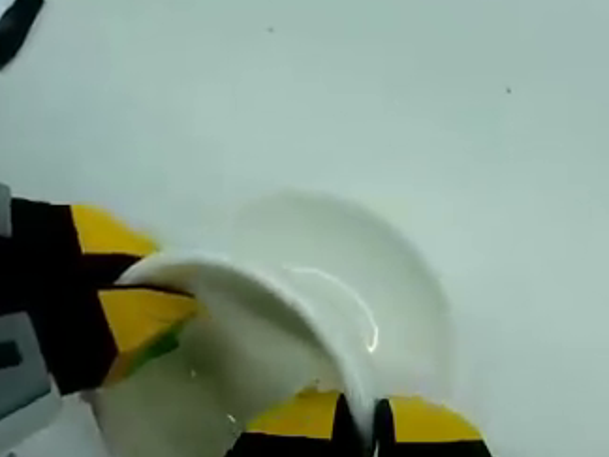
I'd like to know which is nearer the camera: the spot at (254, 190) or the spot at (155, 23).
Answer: spot at (254, 190)
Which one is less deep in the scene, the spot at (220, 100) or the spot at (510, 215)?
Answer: spot at (510, 215)
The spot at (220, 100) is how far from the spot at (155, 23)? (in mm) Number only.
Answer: 110
